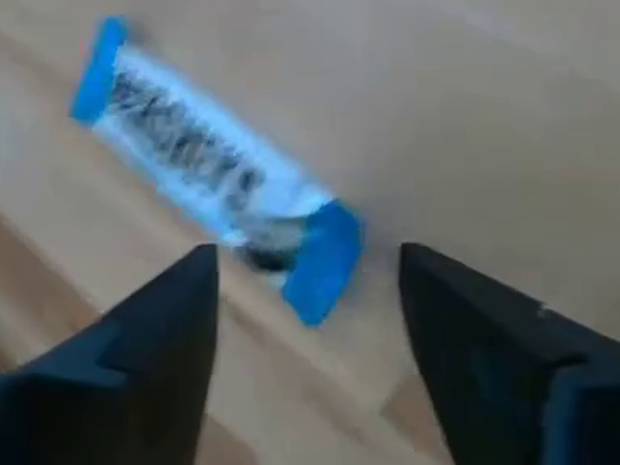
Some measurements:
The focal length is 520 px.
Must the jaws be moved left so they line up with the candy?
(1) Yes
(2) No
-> (1)
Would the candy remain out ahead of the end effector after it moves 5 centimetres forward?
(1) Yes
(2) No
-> (2)
